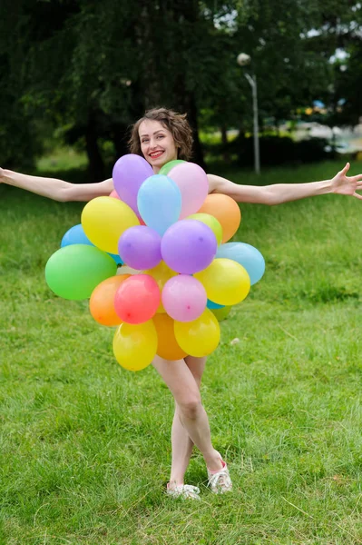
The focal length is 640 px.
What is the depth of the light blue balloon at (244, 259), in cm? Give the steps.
Endpoints: (221, 244), (262, 277)
Real span ≈ 24.4 cm
Apparent span = sqrt((262 - 221)^2 + (277 - 244)^2) = 53 px
Depth = focal length * real span / apparent span = 640 * 24.4 / 53 = 294.6 cm
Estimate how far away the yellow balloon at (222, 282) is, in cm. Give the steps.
Endpoints: (212, 261), (242, 300)
Real span ≈ 21.6 cm
Apparent span = sqrt((242 - 212)^2 + (300 - 261)^2) = 49 px
Depth = focal length * real span / apparent span = 640 * 21.6 / 49 = 282.1 cm
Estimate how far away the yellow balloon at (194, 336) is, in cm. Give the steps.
Endpoints: (177, 343), (219, 326)
Real span ≈ 19.9 cm
Apparent span = sqrt((219 - 177)^2 + (343 - 326)^2) = 45 px
Depth = focal length * real span / apparent span = 640 * 19.9 / 45 = 283.0 cm
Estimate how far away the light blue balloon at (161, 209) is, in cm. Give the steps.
Endpoints: (160, 174), (160, 236)
Real span ≈ 26.2 cm
Apparent span = 236 - 174 = 62 px
Depth = focal length * real span / apparent span = 640 * 26.2 / 62 = 270.5 cm
